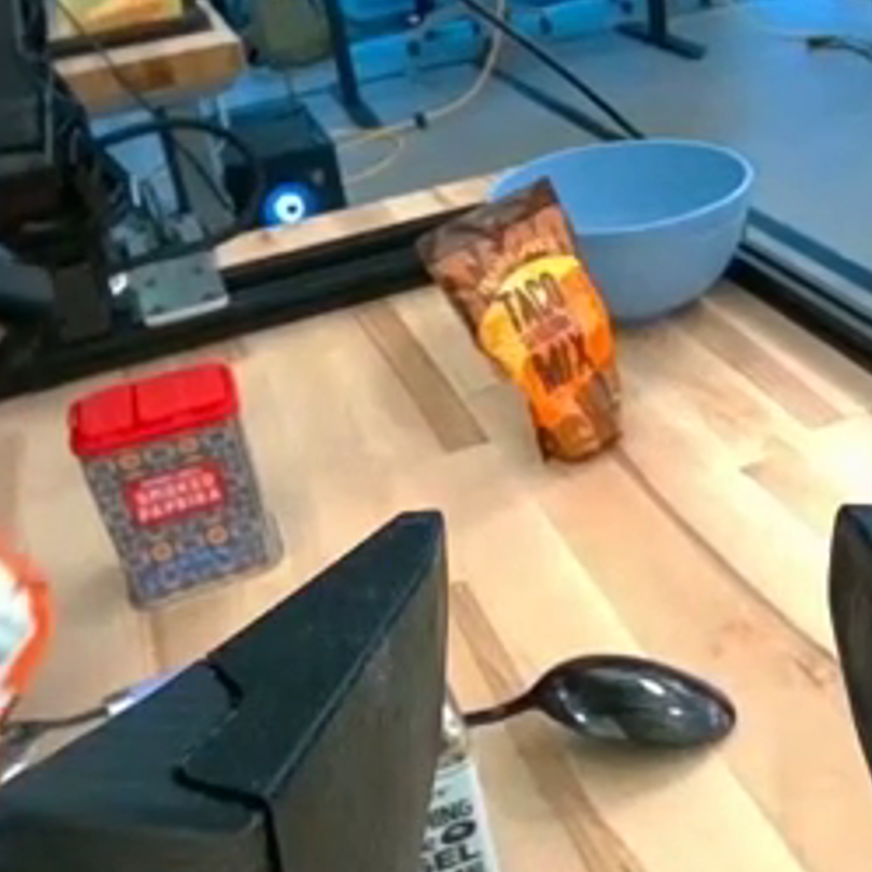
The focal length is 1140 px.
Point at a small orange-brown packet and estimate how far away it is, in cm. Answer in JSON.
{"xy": [502, 260], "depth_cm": 51.0}
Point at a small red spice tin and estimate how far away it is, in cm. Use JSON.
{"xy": [159, 443], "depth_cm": 44.5}
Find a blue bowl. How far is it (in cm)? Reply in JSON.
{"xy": [667, 267], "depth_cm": 60.7}
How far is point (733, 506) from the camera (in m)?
0.484
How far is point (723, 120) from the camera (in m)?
3.902
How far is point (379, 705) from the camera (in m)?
0.078
